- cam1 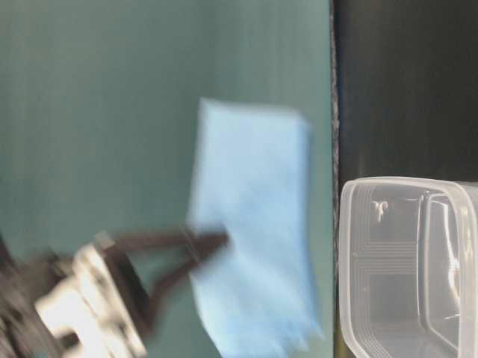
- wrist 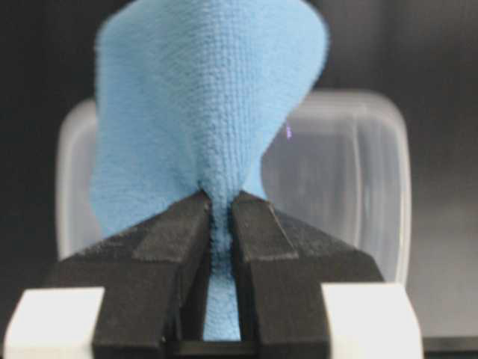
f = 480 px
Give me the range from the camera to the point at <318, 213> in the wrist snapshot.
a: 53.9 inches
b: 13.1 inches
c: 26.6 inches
b: 13.1 inches
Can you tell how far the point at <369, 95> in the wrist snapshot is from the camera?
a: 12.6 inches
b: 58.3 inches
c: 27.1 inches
a: 12.6 inches
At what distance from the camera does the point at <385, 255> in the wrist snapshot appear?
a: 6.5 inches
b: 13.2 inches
b: 13.2 inches
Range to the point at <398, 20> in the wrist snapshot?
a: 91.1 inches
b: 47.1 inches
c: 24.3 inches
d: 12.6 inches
d: 12.6 inches
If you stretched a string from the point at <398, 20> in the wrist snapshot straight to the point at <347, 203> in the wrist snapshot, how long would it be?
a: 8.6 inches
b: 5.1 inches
b: 5.1 inches
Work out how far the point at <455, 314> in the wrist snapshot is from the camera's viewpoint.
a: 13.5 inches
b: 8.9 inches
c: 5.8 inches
a: 13.5 inches
